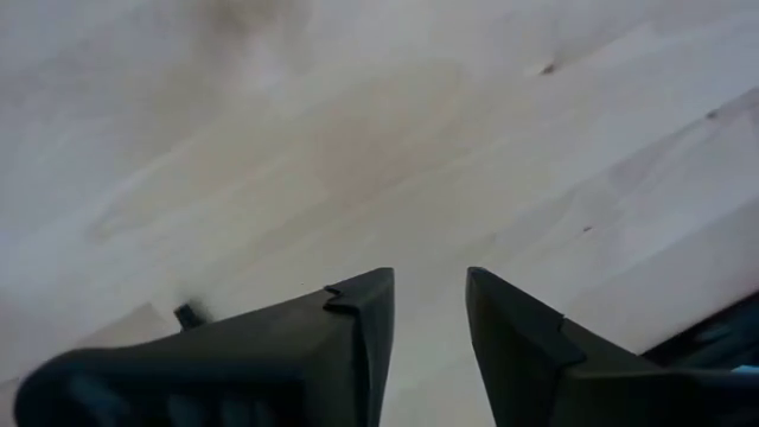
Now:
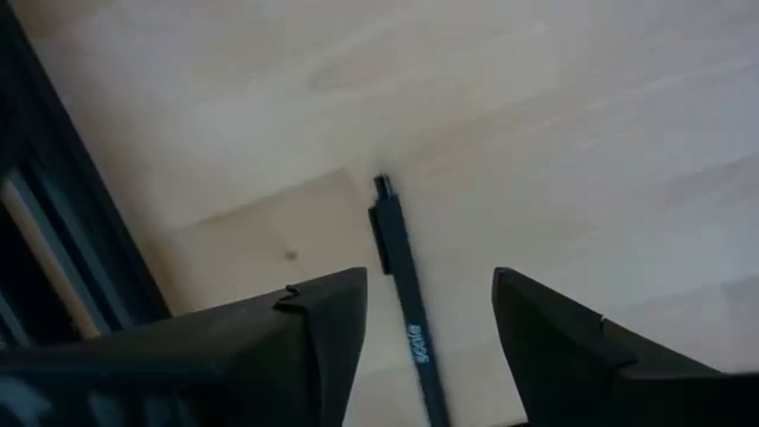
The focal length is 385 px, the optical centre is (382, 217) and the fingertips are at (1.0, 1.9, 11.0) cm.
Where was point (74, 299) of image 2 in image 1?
out of view
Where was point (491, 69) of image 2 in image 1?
[265, 189]
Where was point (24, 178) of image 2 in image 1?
out of view
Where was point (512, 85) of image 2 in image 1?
[289, 200]
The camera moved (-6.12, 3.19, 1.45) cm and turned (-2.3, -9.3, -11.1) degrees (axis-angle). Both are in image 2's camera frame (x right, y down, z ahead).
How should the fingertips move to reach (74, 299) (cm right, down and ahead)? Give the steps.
Match in image 1: out of view, so can't triangulate
Depth by eye ≈ 16.7 cm
Right of the camera ≈ -13.6 cm
Down from the camera ≈ 3.6 cm
From the fingertips = (right, down, depth) - fingertips = (-13.6, 3.6, 16.7) - (1.0, 1.9, 11.0) = (-14.6, 1.7, 5.7) cm
Between the fingers? no
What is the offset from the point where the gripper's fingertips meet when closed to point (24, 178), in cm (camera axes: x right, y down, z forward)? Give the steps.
Match in image 1: out of view, so can't triangulate
Depth by eye ≈ 14.9 cm
Right of the camera ≈ -14.1 cm
Down from the camera ≈ -1.5 cm
From the fingertips = (right, down, depth) - fingertips = (-14.1, -1.5, 14.9) - (1.0, 1.9, 11.0) = (-15.1, -3.4, 3.9) cm
Between the fingers? no
